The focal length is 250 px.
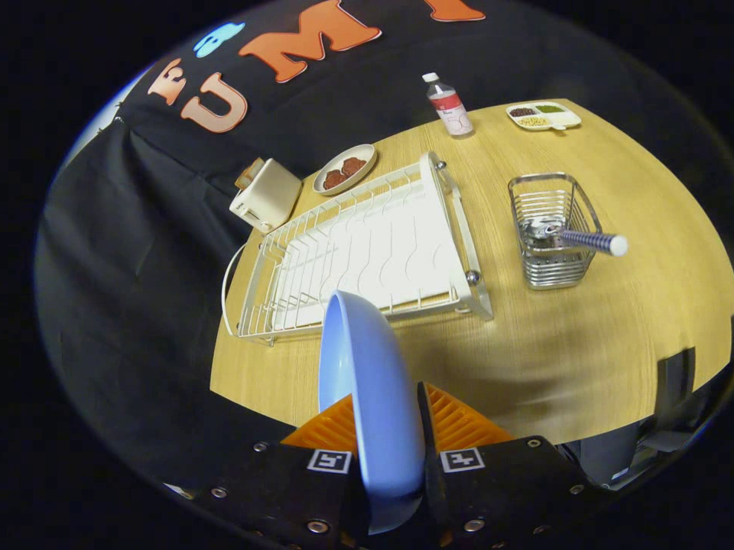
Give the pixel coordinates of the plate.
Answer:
(365, 382)

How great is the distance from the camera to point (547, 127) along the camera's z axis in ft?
0.946

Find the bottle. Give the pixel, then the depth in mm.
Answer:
(449, 105), 344 mm

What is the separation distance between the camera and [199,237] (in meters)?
0.864

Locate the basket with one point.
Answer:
(554,229)

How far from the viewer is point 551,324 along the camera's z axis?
0.201 m

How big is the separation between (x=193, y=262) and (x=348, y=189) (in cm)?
75.4

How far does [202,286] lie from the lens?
2.880 feet

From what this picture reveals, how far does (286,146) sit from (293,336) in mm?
707

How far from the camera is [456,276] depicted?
0.590 ft

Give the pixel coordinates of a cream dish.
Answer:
(345, 169)

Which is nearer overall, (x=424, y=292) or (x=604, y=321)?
(x=604, y=321)

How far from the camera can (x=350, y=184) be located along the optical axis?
526 millimetres

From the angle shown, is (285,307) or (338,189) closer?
(285,307)

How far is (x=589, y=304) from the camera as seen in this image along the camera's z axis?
0.182 meters

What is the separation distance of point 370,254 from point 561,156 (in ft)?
1.227

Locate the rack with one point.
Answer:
(357, 252)

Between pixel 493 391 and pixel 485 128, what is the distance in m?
0.537

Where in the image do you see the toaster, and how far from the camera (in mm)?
[265, 195], 585 mm

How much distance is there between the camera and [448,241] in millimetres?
185

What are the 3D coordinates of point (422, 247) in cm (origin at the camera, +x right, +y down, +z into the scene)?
(7.7, -4.4, 34.2)

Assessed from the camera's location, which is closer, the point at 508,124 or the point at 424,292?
the point at 424,292

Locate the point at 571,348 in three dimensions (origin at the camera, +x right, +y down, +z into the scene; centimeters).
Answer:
(20.0, 8.3, 17.6)
